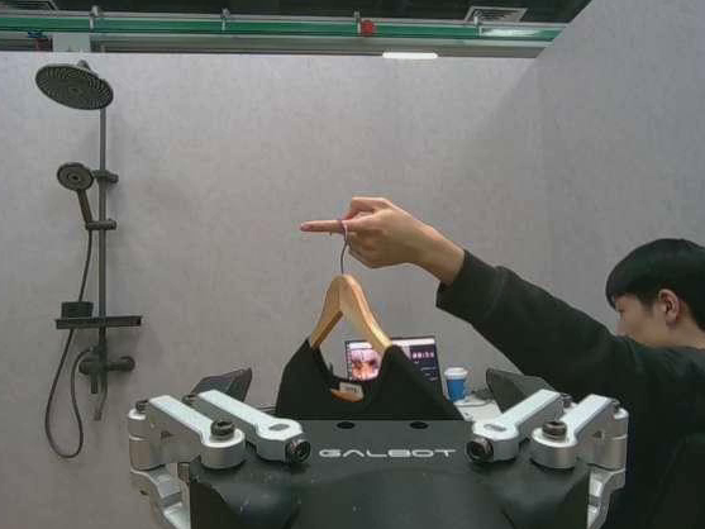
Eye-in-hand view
Input: How far back from the lens is pixel <90, 104>? Roughly is fine.
Output: 5 feet.
Input: How far back from the lens is pixel <279, 215>? Roughly is fine.
Output: 6 feet.
Input: How far back from the lens is pixel <489, 327>? Roughly is fine.
Output: 2 feet.
Input: How far back from the lens is pixel <82, 404>? Roughly is fine.
Output: 6 feet.
Input: How far back from the lens is pixel <24, 299>? Roughly is fine.
Output: 6 feet.
Input: How far back from the lens is pixel <168, 90>? Roughly is fine.
Output: 6 feet.
Input: Depth to pixel <400, 185>, please. Roughly is fine.
Output: 7 feet.
Input: Estimate the true distance between pixel <90, 104> and pixel <82, 404>. Roughly is fine.
Output: 4 feet.
